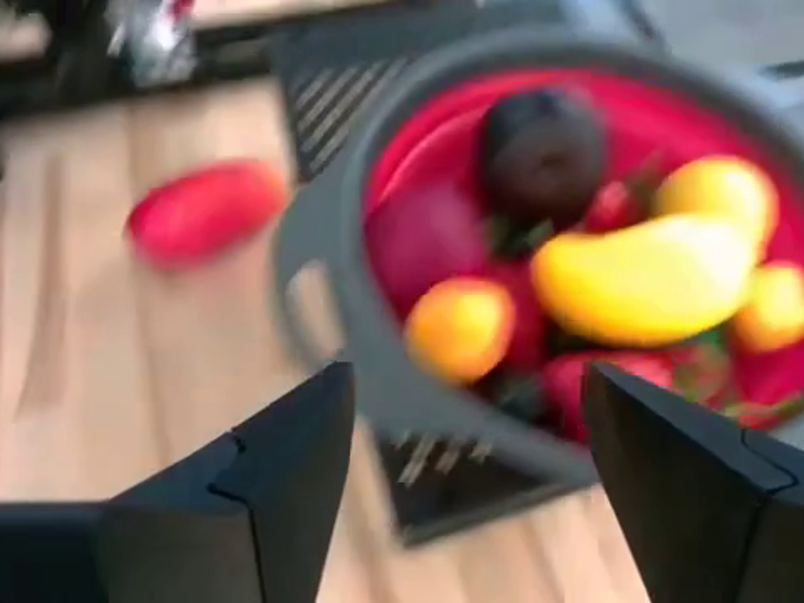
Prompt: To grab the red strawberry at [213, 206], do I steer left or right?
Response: left

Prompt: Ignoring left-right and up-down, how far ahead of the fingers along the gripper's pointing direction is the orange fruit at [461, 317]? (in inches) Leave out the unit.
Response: 2.3

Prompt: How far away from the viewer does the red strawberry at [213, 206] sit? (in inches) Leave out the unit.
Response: 15.6

